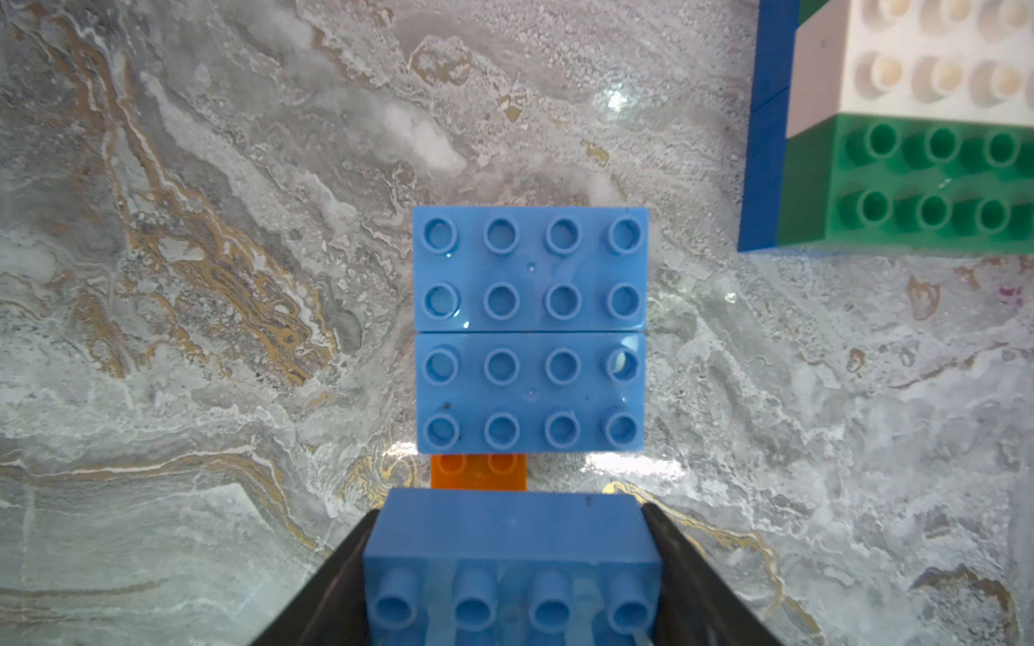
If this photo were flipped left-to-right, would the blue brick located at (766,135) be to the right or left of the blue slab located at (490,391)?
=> left
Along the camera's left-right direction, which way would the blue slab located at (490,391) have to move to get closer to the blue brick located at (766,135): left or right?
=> right
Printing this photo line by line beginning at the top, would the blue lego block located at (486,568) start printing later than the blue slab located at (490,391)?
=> yes
